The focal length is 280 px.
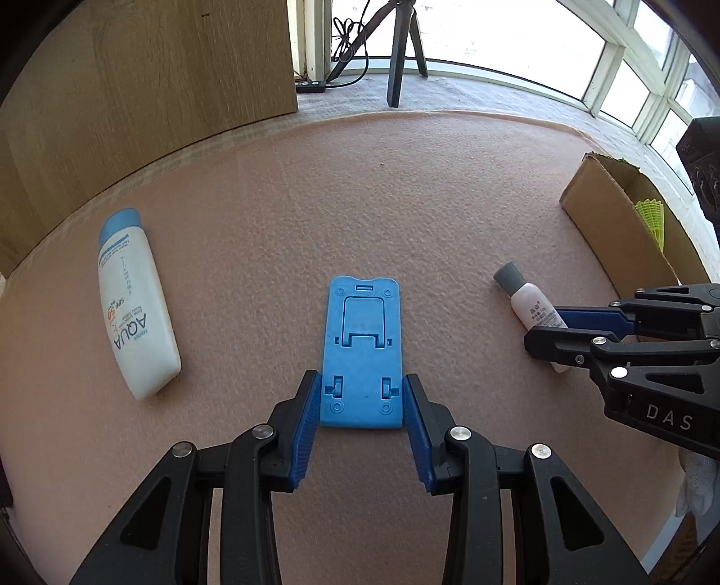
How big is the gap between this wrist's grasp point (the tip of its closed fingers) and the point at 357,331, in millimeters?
23

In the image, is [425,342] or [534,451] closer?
[534,451]

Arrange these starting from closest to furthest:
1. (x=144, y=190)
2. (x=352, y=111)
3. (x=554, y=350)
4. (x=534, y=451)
(x=534, y=451), (x=554, y=350), (x=144, y=190), (x=352, y=111)

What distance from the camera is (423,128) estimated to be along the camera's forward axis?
242 mm

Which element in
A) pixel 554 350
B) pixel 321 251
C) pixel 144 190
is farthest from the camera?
pixel 144 190

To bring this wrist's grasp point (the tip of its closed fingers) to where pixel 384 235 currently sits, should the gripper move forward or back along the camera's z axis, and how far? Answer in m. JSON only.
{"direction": "forward", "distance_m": 0.039}

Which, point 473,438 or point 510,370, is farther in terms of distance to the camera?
point 510,370

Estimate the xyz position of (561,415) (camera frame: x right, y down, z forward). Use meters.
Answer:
(0.116, 0.063, 0.122)

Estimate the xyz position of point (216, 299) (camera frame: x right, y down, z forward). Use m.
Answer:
(-0.085, -0.004, 0.145)

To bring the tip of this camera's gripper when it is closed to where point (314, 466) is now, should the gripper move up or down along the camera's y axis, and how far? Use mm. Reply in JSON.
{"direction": "down", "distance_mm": 38}

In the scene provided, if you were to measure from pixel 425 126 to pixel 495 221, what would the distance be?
5.76 inches

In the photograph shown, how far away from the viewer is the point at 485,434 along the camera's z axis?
4.67 inches

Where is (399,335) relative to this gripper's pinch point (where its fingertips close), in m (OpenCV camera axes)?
(0.018, -0.021, 0.003)

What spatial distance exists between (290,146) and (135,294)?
18.1 centimetres

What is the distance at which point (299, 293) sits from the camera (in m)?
0.149

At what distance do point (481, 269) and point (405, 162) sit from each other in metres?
0.114

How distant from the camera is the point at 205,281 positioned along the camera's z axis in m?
0.150

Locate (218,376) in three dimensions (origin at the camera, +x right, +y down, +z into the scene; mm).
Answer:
(-74, 36, 126)

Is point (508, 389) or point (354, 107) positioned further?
point (354, 107)

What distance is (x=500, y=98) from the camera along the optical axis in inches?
13.68

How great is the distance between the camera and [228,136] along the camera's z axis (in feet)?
0.766

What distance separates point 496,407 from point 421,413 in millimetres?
60

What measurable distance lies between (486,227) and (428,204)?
45mm

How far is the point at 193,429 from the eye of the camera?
11.2cm

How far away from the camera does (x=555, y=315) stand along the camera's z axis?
13.1 centimetres

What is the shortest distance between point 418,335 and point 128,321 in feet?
0.516

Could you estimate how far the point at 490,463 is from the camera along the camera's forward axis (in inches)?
2.45
